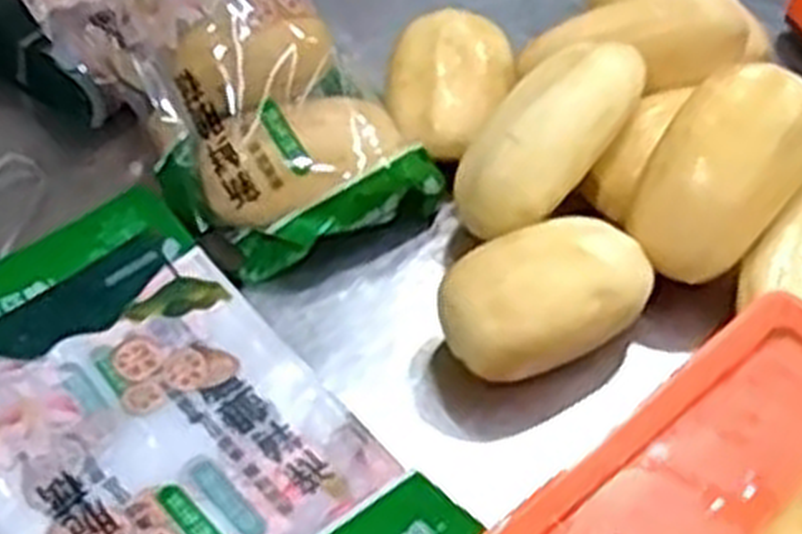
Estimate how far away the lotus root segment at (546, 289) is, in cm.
72.7
